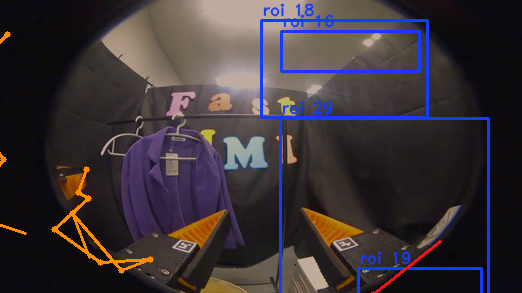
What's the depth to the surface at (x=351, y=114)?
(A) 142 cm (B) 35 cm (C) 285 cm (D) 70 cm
D

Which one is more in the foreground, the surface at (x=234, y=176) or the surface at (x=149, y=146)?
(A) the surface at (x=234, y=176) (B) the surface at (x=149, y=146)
B

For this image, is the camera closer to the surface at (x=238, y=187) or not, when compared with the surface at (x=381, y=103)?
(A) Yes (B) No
B

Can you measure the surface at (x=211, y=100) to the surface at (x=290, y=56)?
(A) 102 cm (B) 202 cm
B

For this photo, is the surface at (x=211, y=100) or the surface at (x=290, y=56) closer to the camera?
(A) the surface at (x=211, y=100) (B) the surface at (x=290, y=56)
A

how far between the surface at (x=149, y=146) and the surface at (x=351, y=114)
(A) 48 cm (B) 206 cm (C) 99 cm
C

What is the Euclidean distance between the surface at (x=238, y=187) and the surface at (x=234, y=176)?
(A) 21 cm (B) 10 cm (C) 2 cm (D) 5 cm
B

